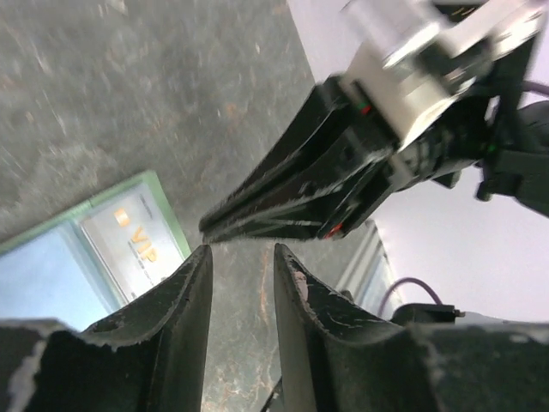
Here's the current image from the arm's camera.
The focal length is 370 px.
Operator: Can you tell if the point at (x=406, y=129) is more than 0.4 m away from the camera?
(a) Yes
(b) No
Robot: b
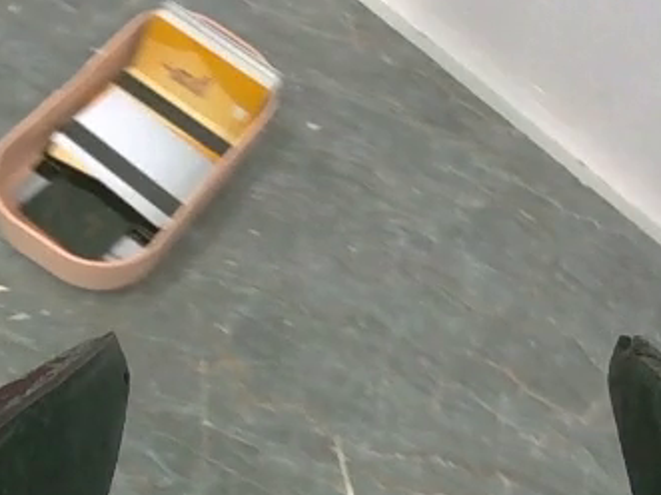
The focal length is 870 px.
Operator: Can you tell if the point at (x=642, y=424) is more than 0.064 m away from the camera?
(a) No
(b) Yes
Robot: b
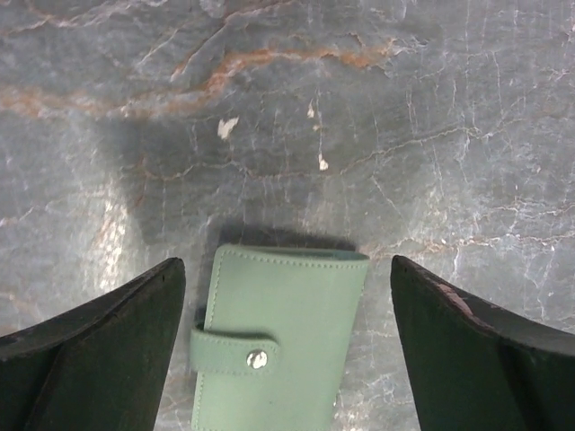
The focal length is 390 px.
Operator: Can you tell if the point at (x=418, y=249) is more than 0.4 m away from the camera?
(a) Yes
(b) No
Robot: b
